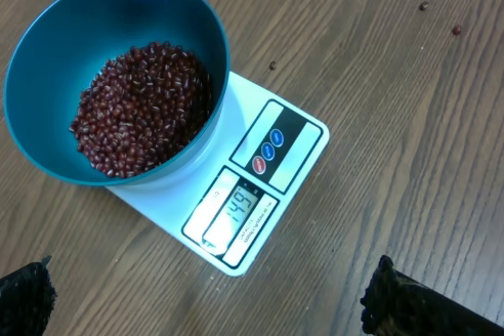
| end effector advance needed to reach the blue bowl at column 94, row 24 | 236 millimetres |
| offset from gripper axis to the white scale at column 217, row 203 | right by 2 millimetres, down by 79 millimetres |
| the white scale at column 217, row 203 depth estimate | 278 millimetres |
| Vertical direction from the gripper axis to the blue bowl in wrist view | up |
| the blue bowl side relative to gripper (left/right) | left |
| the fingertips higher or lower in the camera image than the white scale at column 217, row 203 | lower |
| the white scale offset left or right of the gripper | right by 2 millimetres |
